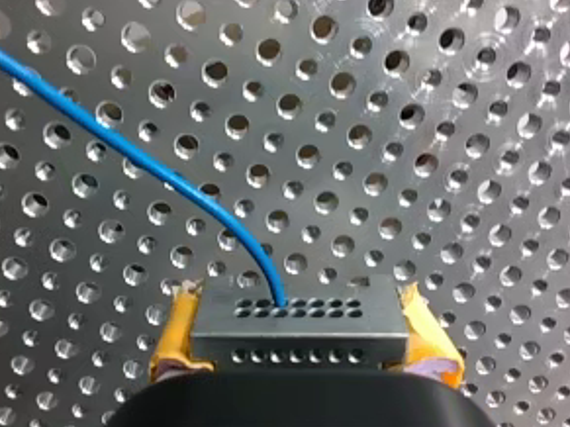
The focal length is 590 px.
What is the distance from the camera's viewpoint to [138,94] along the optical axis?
206 mm

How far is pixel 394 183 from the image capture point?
226 millimetres

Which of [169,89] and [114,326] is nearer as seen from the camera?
[169,89]

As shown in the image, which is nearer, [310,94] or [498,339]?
[310,94]

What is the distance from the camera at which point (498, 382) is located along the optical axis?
26.5 cm

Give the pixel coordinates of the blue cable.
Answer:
(112, 143)

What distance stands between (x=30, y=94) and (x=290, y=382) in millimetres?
164

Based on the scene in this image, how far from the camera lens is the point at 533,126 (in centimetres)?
22.4

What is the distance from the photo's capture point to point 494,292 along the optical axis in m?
0.247

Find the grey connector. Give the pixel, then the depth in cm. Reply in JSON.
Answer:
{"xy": [300, 320], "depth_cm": 11.5}

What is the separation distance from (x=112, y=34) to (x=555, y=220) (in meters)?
0.182

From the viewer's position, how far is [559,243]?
24.1cm

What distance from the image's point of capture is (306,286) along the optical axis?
0.785ft

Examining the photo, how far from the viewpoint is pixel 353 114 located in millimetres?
215

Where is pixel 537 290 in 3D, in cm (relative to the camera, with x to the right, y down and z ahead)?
(10.7, 3.3, 25.0)

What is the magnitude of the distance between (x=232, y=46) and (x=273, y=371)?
0.144 metres

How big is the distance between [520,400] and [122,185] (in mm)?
200

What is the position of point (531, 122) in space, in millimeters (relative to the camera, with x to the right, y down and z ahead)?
(94, -34, 225)

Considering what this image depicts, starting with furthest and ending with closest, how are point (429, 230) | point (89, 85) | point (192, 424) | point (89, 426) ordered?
point (89, 426)
point (429, 230)
point (89, 85)
point (192, 424)
